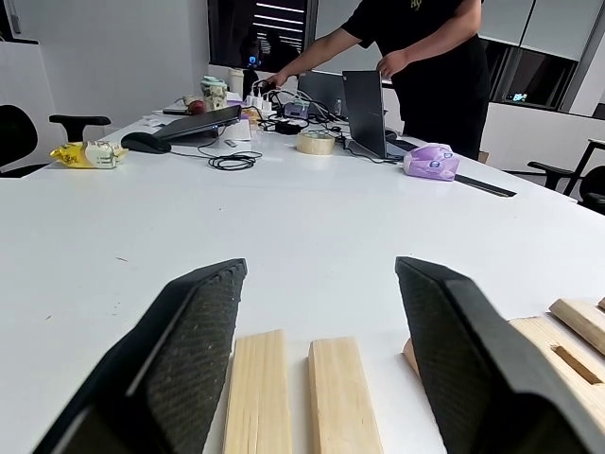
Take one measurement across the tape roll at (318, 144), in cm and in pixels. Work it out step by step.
Physical size ≈ 10.5 cm
Edge pixels: (298, 143), (334, 143)
Apparent size = 334 - 298 = 36 px
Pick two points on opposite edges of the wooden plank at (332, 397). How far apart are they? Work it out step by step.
Physical size ≈ 3.5 cm
Edge pixels: (311, 399), (369, 395)
Apparent size = sqrt((369 - 311)^2 + (399 - 395)^2) = 58 px
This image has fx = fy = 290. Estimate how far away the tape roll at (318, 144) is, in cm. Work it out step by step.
Depth = focal length * physical size / apparent size = 290 * 10.5 / 36 = 84.6 cm
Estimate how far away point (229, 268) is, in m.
0.089
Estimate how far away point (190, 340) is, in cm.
6.4
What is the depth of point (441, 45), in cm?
104.7
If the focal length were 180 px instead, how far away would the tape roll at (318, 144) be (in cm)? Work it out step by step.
Depth = focal length * physical size / apparent size = 180 * 10.5 / 36 = 52.5 cm
